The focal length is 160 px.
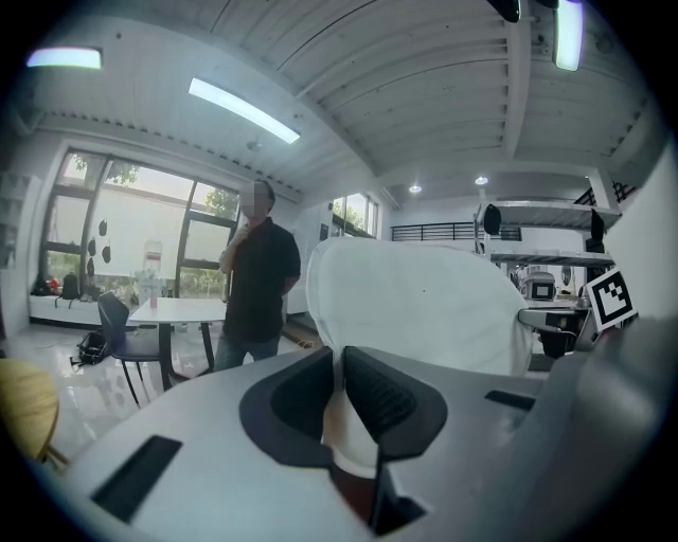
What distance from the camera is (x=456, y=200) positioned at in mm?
6488

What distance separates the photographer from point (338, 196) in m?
3.111

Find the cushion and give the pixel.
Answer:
[424,306]

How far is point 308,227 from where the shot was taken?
4.064 meters

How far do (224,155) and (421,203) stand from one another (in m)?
8.470

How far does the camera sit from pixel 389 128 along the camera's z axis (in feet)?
5.180

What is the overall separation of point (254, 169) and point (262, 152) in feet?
1.911

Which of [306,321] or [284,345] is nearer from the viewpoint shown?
[284,345]

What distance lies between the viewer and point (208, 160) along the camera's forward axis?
1961 millimetres

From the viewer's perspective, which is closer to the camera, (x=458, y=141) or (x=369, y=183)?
(x=458, y=141)

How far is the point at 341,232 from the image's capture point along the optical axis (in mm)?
5581

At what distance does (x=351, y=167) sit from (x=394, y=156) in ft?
2.486

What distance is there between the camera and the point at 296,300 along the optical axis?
127.26 inches

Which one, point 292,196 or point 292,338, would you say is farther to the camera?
point 292,196

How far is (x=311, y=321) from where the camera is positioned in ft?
10.020

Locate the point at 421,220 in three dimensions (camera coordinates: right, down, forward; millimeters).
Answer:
(4317, -2413, 7585)

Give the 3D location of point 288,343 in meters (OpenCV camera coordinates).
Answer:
(-0.774, 1.216, 2.365)

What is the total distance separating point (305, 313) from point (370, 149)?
3276 millimetres
